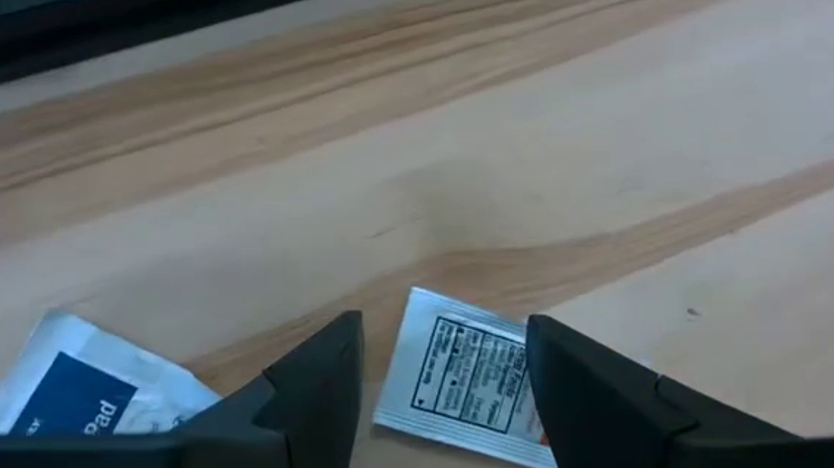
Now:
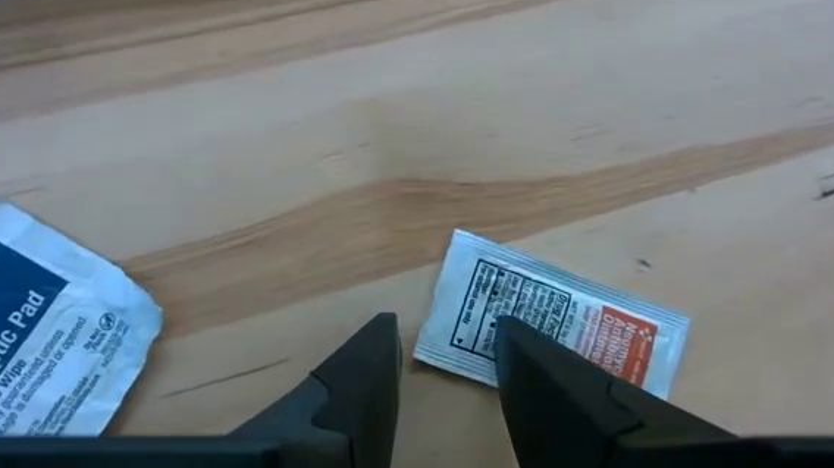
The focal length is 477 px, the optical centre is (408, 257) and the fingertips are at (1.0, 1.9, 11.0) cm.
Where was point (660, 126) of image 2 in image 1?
[697, 174]
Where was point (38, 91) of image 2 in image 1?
[89, 200]
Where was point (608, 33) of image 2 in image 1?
[640, 85]
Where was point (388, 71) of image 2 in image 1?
[428, 144]
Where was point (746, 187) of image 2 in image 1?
[785, 225]
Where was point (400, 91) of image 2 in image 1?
[442, 164]
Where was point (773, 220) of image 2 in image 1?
[813, 256]
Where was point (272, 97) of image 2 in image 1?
[316, 182]
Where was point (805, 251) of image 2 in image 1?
out of view
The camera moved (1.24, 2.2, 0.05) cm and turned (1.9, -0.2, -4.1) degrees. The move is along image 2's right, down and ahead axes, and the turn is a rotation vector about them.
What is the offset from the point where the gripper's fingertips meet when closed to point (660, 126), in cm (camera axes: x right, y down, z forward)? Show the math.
Same point in image 1: (697, 174)
Lens distortion: small
Without the rotation = (697, 174) rotated by (-1.9, 0.2, 4.1) degrees = (703, 211)
Disparity in y = 211 - 126 = 85 px
Pixels from centre = 211 - 257 = -46 px
Depth = (focal length * move down - pixels from centre * move ahead) / disparity = (477 * 2.2 - (-46) * 0.05) / 85 = (1049.4 - (-2.3)) / 85 = 1051.7 / 85 = 12.4 cm
Right of the camera = (x - centre x) * depth / focal length = (660 - 408) * 12.4 / 477 = 6.6 cm
Down from the camera = (y - centre y) * depth / focal length = (126 - 257) * 12.4 / 477 = -3.4 cm
From the fingertips = (right, down, depth) - fingertips = (6.6, -3.4, 12.4) - (1.0, 1.9, 11.0) = (5.6, -5.3, 1.4) cm
Between the fingers? no
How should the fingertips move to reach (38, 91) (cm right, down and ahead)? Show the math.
Same point in image 1: (89, 200)
Lens distortion: small
Without the rotation = (89, 200) rotated by (-1.9, 0.2, 4.1) degrees = (97, 194)
Disparity in y = 194 - 91 = 103 px
Pixels from centre = 194 - 257 = -63 px
Depth = (focal length * move down - pixels from centre * move ahead) / disparity = (477 * 2.2 - (-63) * 0.05) / 103 = (1049.4 - (-3.15)) / 103 = 1052.55 / 103 = 10.2 cm
Right of the camera = (x - centre x) * depth / focal length = (38 - 408) * 10.2 / 477 = -7.9 cm
Down from the camera = (y - centre y) * depth / focal length = (91 - 257) * 10.2 / 477 = -3.5 cm
From the fingertips = (right, down, depth) - fingertips = (-7.9, -3.5, 10.2) - (1.0, 1.9, 11.0) = (-8.9, -5.4, -0.8) cm
Between the fingers? no
